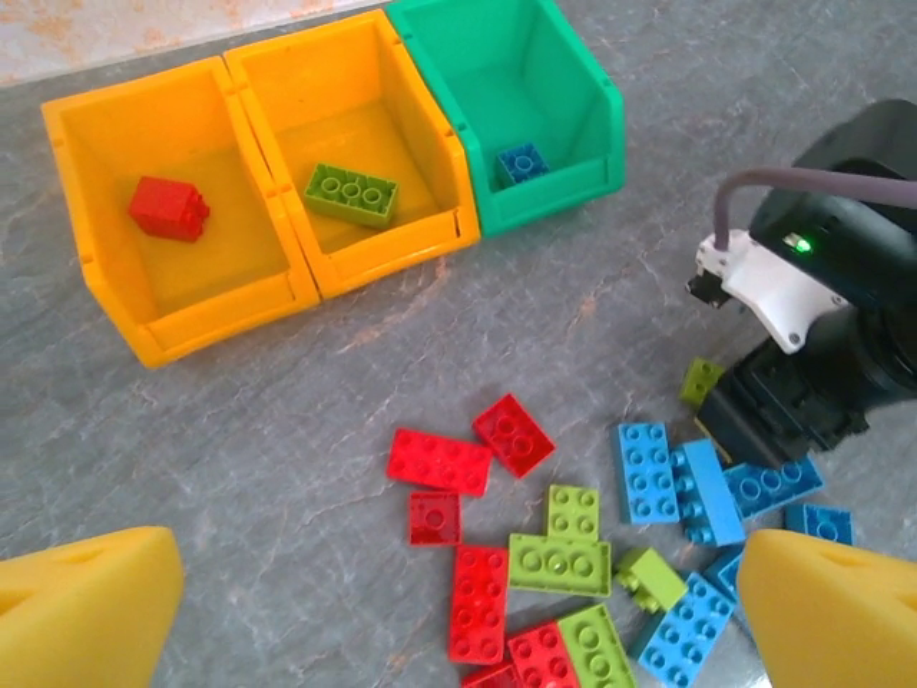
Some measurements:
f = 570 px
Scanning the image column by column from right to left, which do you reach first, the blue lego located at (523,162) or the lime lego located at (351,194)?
the blue lego
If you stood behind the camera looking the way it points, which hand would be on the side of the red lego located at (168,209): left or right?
left
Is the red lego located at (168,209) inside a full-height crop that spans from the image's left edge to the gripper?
yes
